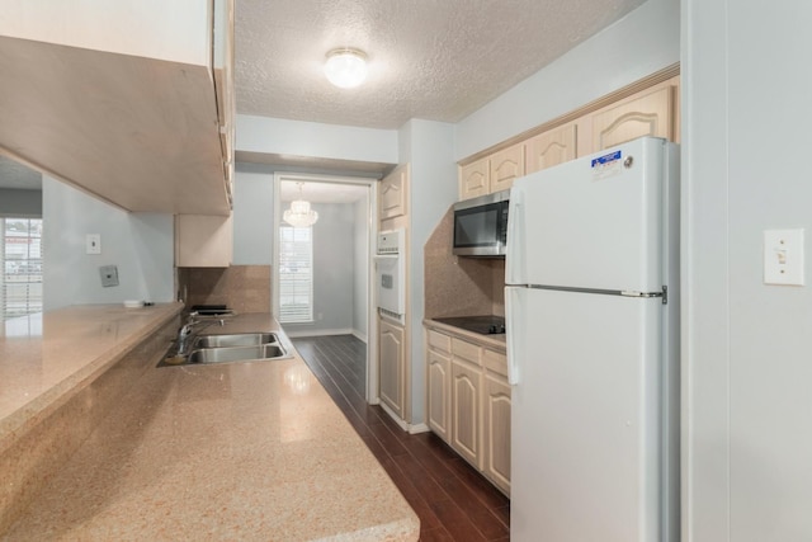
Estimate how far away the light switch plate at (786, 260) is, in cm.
96.7
